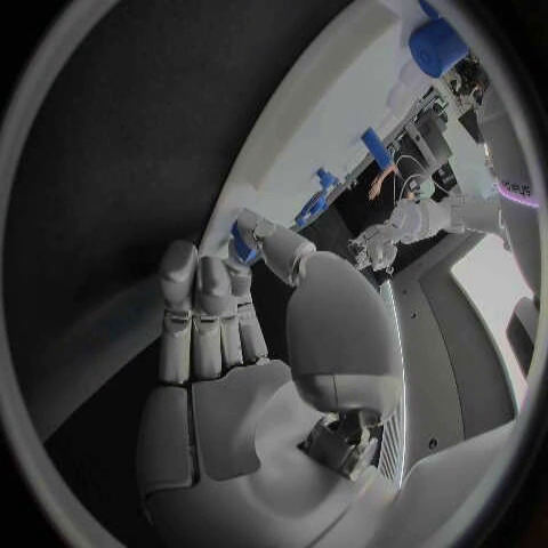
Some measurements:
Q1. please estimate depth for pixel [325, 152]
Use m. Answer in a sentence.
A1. The camera depth at pixel [325, 152] is 0.099 metres.

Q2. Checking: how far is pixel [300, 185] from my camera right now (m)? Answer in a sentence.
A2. Pixel [300, 185] sits 0.122 metres from the camera.

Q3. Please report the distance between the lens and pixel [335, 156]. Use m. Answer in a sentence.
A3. From where the picture was taken, pixel [335, 156] is about 0.122 metres away.

